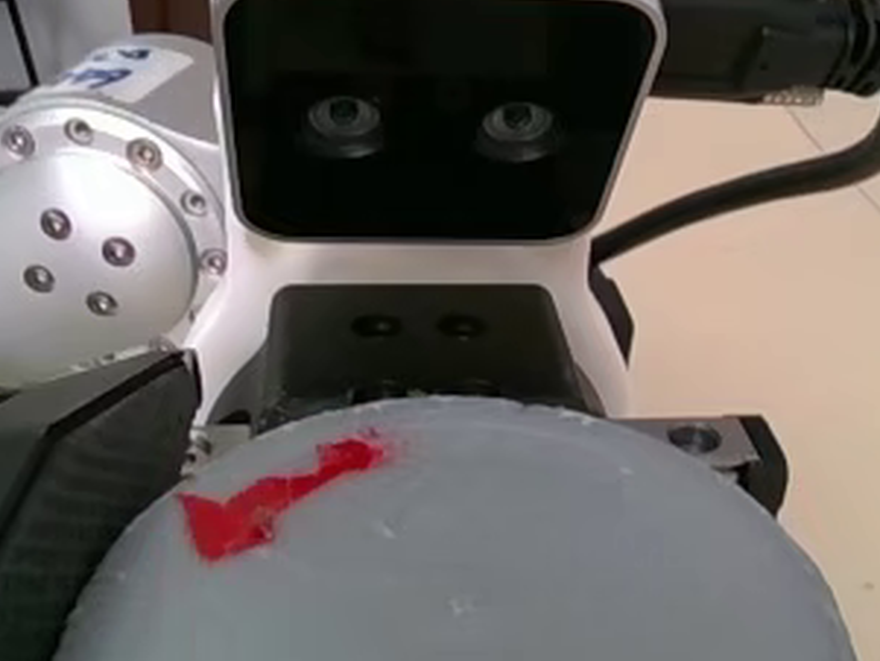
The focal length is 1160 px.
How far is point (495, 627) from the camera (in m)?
0.069
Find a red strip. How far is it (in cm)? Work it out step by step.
Location: (235, 524)
Edge pixels: (188, 532), (386, 461)
Span in pixels = sqrt((386 - 188)^2 + (532 - 461)^2) = 210 px
Physical span: about 1.4 cm
Depth = focal length * physical span / span in pixels = 1160 * 1.4 / 210 = 7.7 cm
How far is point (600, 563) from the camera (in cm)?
7.3
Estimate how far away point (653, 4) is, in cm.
11.2
